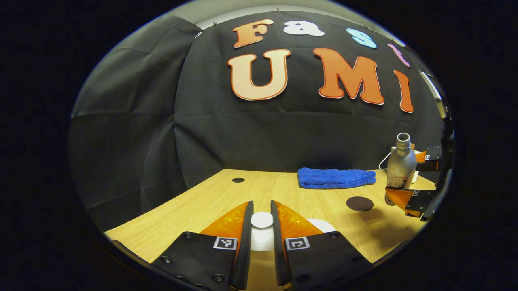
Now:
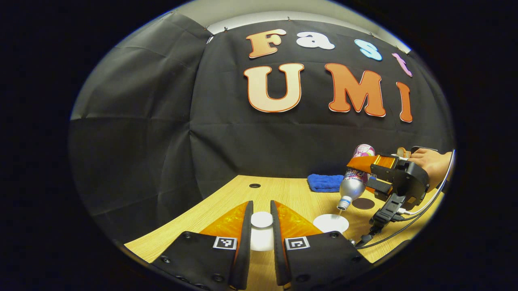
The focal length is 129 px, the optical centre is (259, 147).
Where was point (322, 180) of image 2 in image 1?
[313, 175]
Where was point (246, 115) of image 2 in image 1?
[230, 105]
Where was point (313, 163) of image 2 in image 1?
[304, 156]
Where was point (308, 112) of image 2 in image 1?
[296, 99]
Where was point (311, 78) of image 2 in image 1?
[299, 63]
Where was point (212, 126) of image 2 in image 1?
[195, 118]
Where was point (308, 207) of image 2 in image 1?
[293, 205]
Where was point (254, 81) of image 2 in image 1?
[238, 70]
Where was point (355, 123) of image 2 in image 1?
[349, 111]
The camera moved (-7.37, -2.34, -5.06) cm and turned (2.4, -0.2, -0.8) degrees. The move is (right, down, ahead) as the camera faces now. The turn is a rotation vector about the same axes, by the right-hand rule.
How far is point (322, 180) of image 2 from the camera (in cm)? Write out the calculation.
In image 1: (313, 175)
Lens distortion: too large to triangulate
Depth by eye ≈ 56.6 cm
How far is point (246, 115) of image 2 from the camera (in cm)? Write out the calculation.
In image 1: (230, 105)
Lens distortion: too large to triangulate
Depth by eye ≈ 67.5 cm
